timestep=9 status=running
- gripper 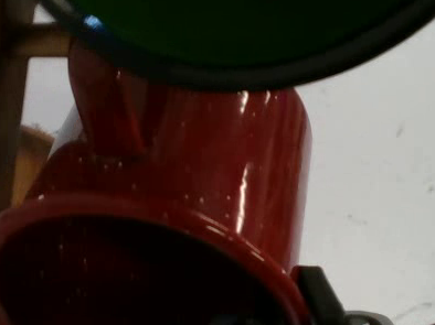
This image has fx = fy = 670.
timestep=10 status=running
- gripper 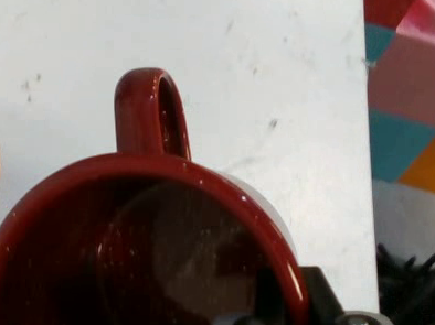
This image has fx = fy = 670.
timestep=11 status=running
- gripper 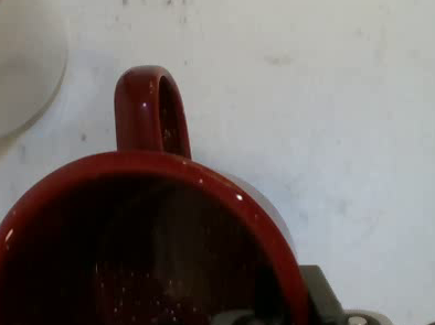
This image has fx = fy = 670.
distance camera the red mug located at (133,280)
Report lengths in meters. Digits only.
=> 0.23
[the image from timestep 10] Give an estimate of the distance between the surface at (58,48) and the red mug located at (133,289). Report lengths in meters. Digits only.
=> 0.26
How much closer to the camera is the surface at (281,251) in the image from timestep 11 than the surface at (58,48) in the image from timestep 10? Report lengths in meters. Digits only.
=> 0.29
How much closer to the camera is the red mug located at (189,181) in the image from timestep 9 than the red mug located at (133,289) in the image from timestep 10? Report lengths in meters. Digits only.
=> 0.08
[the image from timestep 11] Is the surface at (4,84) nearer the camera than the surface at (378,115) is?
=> Yes
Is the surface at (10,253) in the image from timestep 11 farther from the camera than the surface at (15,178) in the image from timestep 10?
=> No
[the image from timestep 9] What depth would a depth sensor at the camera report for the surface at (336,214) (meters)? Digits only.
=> 0.37
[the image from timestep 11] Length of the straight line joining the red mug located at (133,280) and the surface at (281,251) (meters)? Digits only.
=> 0.09
